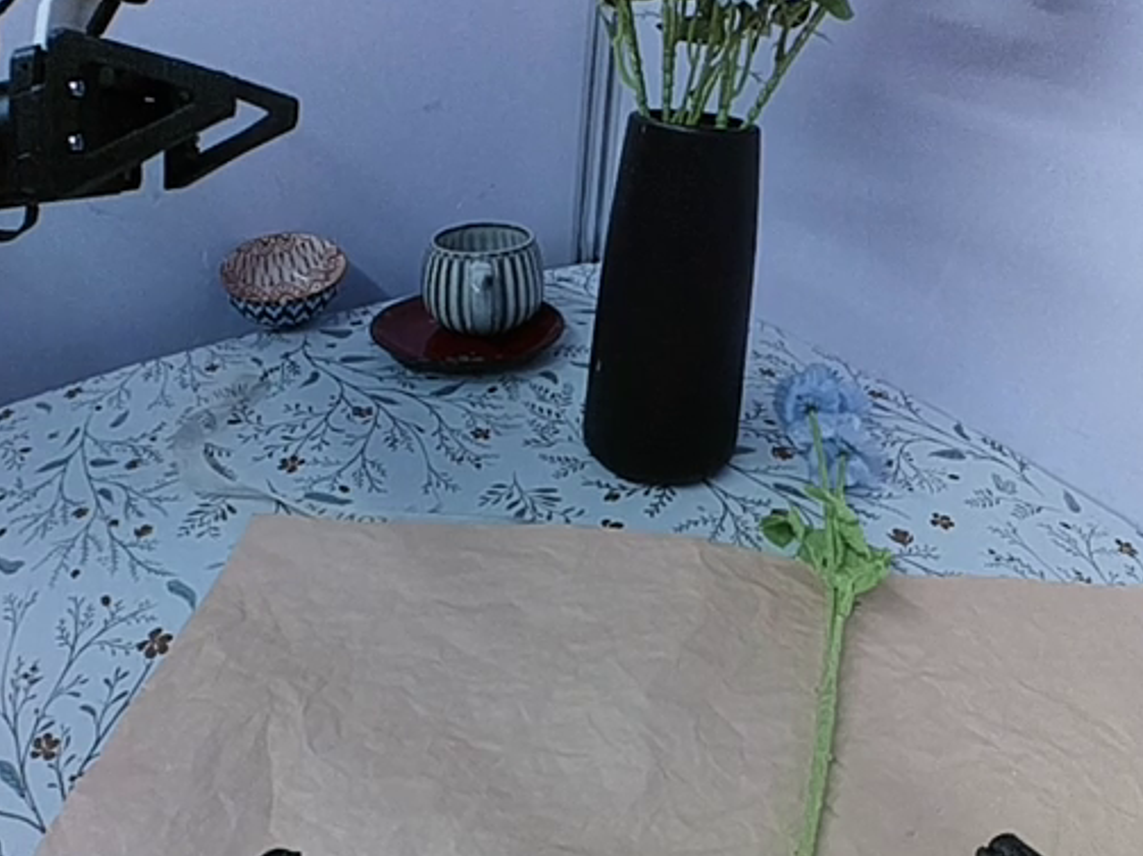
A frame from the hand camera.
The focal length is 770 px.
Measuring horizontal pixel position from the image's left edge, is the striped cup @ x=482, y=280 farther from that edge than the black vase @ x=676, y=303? no
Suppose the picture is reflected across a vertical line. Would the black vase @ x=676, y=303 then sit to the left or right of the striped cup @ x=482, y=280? left
